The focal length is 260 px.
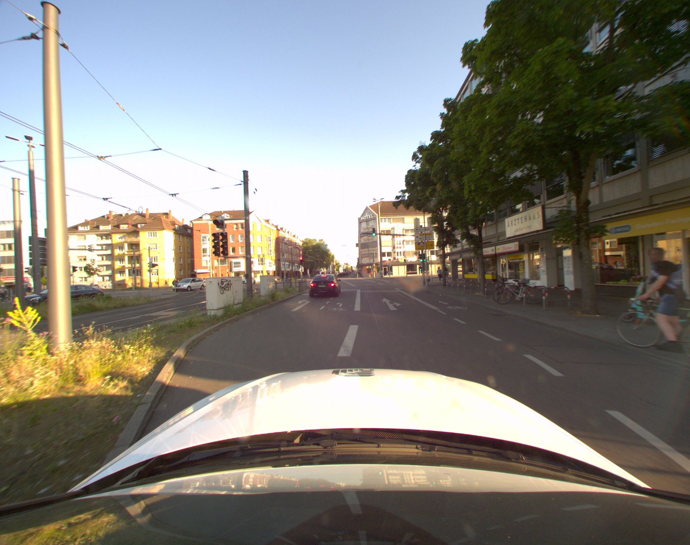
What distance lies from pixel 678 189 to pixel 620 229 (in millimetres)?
2075

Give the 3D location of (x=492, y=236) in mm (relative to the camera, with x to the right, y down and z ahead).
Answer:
(12029, -2914, 21851)

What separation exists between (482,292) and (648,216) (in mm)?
7195

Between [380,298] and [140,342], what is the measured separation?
11592 millimetres

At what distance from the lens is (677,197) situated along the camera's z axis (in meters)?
9.11

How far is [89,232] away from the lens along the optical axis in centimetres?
6824

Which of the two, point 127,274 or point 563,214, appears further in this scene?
point 127,274

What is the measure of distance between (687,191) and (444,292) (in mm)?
10698

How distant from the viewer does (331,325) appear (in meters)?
7.88

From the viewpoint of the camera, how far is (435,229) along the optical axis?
2207 centimetres

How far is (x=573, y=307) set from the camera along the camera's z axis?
948 cm

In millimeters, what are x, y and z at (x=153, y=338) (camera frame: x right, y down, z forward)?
(-4204, 1434, 5527)

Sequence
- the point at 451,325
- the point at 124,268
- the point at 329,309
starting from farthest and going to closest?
1. the point at 124,268
2. the point at 329,309
3. the point at 451,325

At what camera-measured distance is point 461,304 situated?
40.0 ft

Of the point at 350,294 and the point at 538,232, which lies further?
the point at 350,294

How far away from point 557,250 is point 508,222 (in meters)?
3.26

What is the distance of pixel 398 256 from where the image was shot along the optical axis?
229 ft

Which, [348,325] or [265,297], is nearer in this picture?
[348,325]

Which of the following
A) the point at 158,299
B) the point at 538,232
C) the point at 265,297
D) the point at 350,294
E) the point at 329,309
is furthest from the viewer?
the point at 158,299

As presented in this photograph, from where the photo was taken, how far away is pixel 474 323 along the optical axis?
772 centimetres

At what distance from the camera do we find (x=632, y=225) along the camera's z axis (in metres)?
9.03

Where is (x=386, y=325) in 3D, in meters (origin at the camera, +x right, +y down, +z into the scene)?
(1.10, 1.60, 7.75)

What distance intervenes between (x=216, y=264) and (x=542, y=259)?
2823 inches
